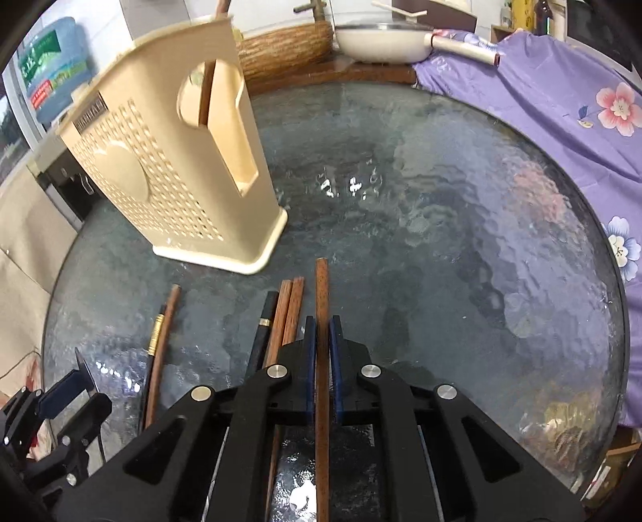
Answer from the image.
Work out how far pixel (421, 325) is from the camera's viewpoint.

About 0.131 m

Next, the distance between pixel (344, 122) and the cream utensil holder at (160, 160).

About 0.261 m

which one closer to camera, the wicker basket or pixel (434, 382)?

Pixel (434, 382)

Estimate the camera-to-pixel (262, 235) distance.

About 0.167 m

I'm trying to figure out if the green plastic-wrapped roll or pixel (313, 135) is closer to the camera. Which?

No green plastic-wrapped roll in view, so I can't say.

